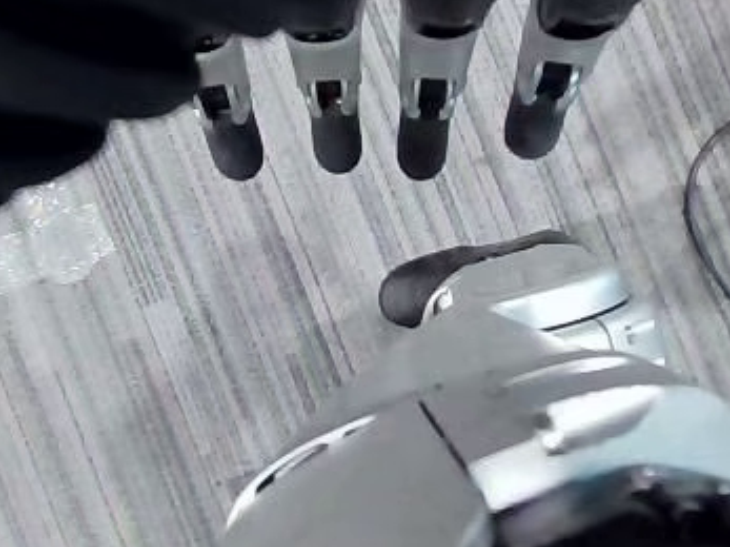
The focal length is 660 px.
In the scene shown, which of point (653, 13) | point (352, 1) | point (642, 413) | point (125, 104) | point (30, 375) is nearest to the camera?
point (125, 104)

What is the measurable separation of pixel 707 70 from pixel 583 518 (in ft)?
1.82

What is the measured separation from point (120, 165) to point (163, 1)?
589 millimetres

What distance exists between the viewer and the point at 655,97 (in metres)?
0.58

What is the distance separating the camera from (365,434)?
17.1cm

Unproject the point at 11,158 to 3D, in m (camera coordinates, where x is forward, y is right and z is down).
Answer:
(0.091, -0.050, -0.016)

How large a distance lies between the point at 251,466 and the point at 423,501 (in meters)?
0.56

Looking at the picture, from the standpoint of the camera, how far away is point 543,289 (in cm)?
31.8

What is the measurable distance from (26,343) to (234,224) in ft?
0.85

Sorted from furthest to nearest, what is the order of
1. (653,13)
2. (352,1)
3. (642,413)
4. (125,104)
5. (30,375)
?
1. (30,375)
2. (653,13)
3. (642,413)
4. (352,1)
5. (125,104)

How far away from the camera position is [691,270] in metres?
0.59

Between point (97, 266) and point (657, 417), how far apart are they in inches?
23.54

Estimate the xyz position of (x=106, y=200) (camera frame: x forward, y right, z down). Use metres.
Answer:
(0.630, -0.251, -0.070)

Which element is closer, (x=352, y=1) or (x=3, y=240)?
(x=352, y=1)

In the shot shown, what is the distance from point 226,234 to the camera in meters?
0.62

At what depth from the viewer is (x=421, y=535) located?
122 mm

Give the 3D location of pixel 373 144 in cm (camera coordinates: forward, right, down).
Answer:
(59.3, 0.7, -11.6)

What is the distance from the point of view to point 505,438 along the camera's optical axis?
5.56 inches

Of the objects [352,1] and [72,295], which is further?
[72,295]

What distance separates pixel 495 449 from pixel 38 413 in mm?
671

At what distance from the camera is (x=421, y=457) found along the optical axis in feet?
0.48

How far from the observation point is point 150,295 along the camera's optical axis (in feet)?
2.11

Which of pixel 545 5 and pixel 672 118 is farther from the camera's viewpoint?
pixel 672 118
